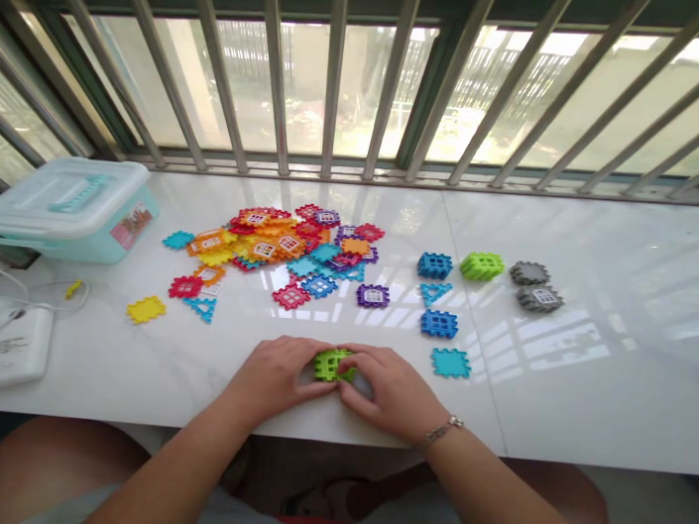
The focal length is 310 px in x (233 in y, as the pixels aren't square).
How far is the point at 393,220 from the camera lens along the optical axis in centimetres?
100.2

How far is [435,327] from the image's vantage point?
48.1 cm

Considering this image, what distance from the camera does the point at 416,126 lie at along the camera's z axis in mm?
690

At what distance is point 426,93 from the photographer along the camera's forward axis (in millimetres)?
635

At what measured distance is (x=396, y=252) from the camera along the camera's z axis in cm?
112.8

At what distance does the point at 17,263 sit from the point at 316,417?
616mm

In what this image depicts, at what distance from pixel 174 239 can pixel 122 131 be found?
0.44 meters

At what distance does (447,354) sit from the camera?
0.46 metres

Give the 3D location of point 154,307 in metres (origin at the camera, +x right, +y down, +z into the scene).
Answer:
(-0.312, 0.098, 0.453)

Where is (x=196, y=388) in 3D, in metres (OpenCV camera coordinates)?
(-0.203, 0.224, 0.372)

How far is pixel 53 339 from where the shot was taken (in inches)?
15.66

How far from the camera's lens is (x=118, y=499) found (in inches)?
9.51

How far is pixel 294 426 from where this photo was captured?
14.15 inches

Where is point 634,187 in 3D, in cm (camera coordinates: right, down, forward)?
(63.9, -21.7, 79.7)

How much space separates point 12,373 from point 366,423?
0.47 m
